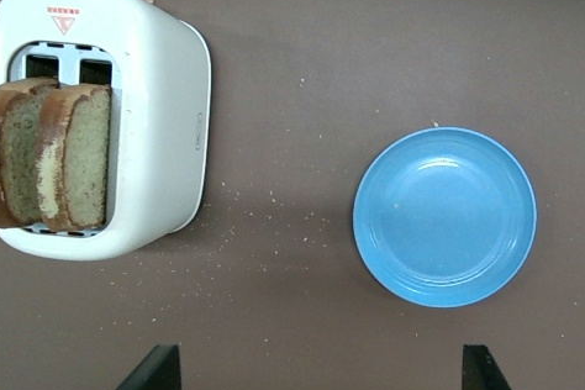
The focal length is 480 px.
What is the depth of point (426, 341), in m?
0.56
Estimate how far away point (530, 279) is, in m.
0.55
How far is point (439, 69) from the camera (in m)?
0.53
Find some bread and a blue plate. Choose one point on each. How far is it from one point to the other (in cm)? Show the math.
Bread: at (75, 112), depth ≈ 32.0 cm
Blue plate: at (443, 221), depth ≈ 53.6 cm
Gap in the image plane ≈ 30.3 cm
Depth gap = 53.6 - 32.0 = 21.6 cm
Straight-line distance = sqrt(gap in the image plane^2 + depth gap^2) = sqrt(30.3^2 + 21.6^2) = 37.2 cm
